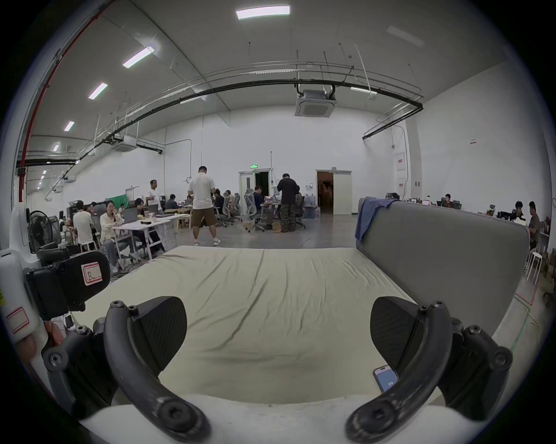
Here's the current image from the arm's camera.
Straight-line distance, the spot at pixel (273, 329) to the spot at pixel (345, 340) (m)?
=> 0.30 meters
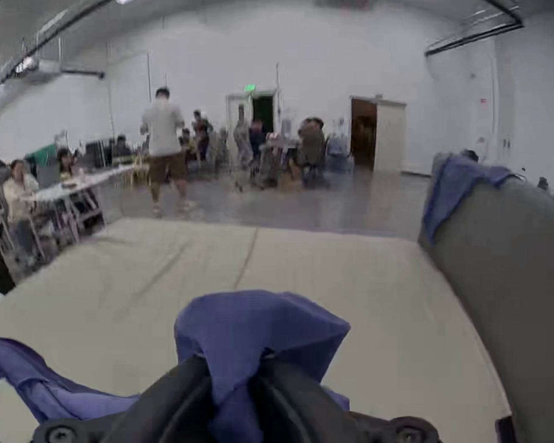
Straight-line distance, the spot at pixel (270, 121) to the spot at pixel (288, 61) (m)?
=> 1.85 meters
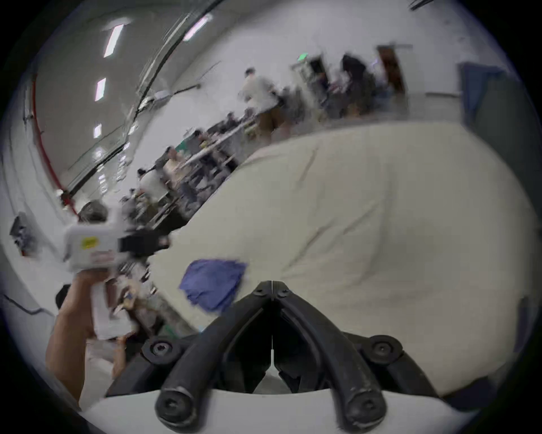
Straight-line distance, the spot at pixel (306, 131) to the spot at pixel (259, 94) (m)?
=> 1.52 meters
